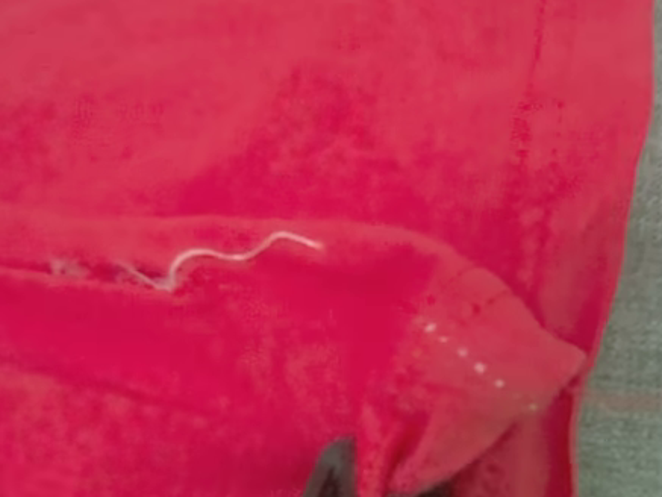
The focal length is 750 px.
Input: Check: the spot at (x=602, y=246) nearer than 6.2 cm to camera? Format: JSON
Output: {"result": false}
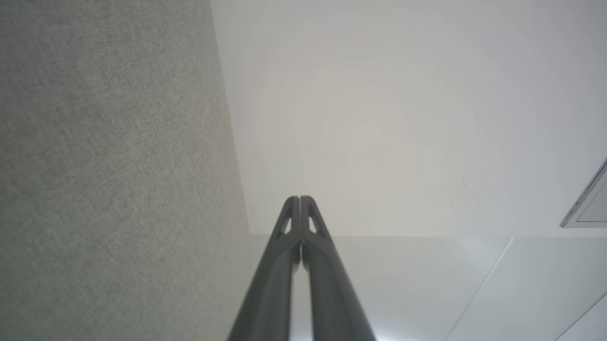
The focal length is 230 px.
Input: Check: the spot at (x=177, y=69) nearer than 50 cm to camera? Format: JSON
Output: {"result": true}
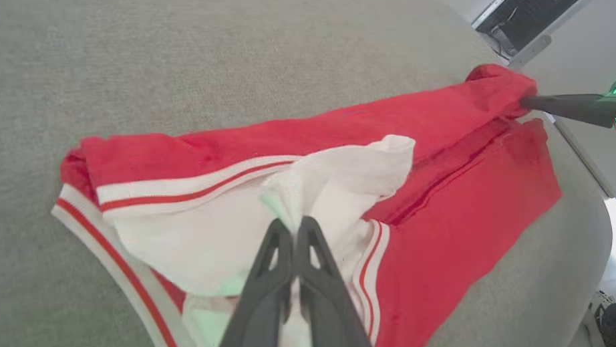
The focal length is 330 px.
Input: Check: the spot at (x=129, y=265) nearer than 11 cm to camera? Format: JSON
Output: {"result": false}
